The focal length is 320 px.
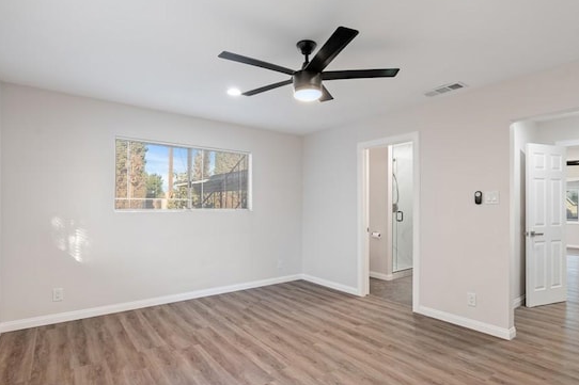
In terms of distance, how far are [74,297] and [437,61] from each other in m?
4.48

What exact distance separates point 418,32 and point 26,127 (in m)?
3.93

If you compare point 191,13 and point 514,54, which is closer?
point 191,13

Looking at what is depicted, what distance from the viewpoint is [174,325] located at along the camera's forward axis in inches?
136

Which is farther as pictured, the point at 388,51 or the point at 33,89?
the point at 33,89

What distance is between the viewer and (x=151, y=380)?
238 cm

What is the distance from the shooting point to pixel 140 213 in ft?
13.6

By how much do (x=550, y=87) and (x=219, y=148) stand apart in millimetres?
3965

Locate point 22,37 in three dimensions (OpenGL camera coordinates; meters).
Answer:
(-2.01, 1.16, -2.50)

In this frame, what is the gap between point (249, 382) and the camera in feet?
7.71

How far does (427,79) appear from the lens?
10.4 ft

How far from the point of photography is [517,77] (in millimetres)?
3072

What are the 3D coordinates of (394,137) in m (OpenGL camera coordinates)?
(1.38, 0.72, -4.19)

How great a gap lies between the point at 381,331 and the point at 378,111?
8.92ft

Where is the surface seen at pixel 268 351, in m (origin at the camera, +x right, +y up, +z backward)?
(-0.19, -1.45, -2.85)

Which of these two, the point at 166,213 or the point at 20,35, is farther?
the point at 166,213

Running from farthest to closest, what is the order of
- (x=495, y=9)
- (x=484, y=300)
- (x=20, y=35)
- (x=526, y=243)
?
(x=526, y=243) → (x=484, y=300) → (x=20, y=35) → (x=495, y=9)

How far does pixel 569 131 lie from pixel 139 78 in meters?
5.56

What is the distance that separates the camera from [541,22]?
217 centimetres

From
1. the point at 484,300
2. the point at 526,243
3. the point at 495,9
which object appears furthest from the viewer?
the point at 526,243

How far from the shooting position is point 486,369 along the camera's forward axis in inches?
97.3

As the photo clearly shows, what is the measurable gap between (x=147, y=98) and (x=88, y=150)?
93 centimetres

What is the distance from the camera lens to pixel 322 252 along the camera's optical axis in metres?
5.30
